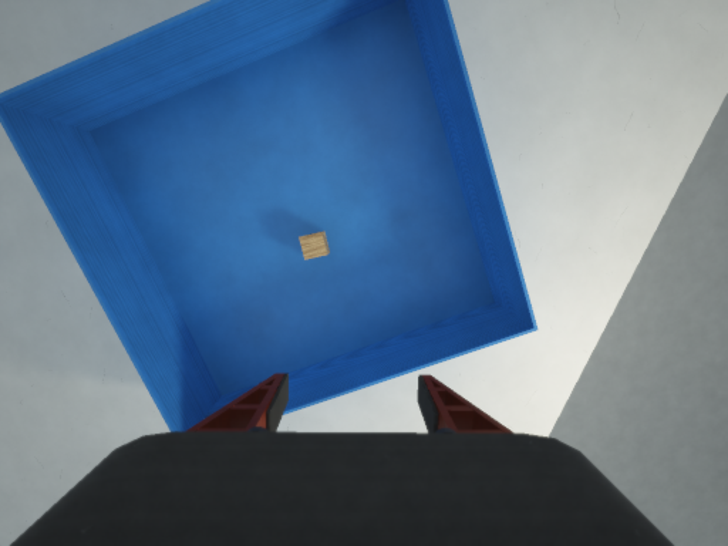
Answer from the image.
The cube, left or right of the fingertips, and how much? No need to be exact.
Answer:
Left: 4 cm.
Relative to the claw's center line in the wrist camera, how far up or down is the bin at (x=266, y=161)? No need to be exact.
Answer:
Up: 12 cm.
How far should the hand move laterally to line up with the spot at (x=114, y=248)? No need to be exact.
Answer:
Left: 21 cm.
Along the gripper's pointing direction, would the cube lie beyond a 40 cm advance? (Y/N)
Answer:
N.
